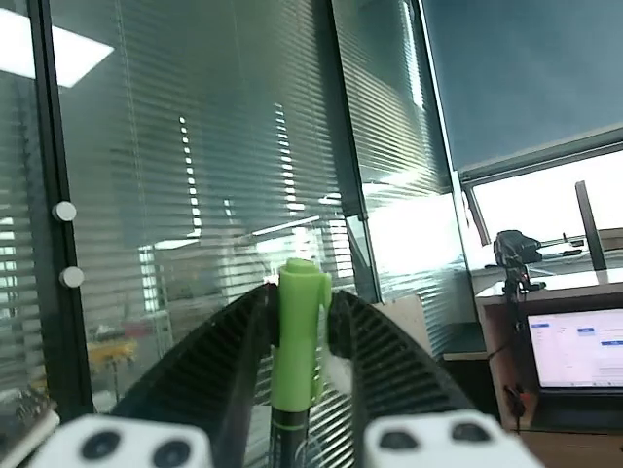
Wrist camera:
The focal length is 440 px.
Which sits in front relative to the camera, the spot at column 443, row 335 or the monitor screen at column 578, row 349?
monitor screen at column 578, row 349
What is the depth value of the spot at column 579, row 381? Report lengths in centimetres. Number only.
122.7
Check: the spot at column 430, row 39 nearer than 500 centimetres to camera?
yes
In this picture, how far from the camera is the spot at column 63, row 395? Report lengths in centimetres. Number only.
65.6
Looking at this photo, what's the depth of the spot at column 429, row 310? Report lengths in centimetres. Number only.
162.8
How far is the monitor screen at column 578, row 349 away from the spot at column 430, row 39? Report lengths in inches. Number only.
64.2
